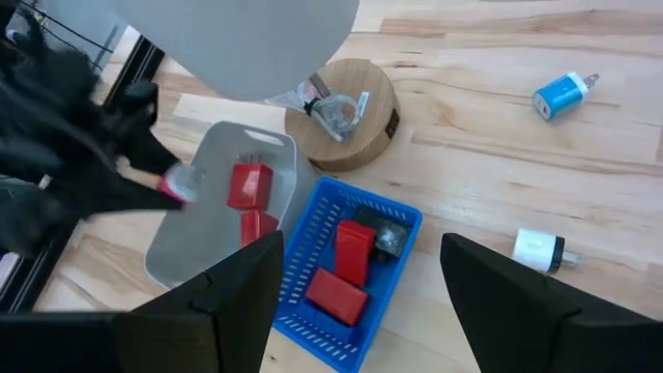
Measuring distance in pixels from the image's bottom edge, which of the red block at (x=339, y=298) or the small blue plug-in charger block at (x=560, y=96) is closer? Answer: The red block
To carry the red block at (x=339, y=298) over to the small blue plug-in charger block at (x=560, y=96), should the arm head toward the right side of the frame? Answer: Yes
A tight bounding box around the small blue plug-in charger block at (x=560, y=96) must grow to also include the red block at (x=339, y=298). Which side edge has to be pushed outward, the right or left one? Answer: Left
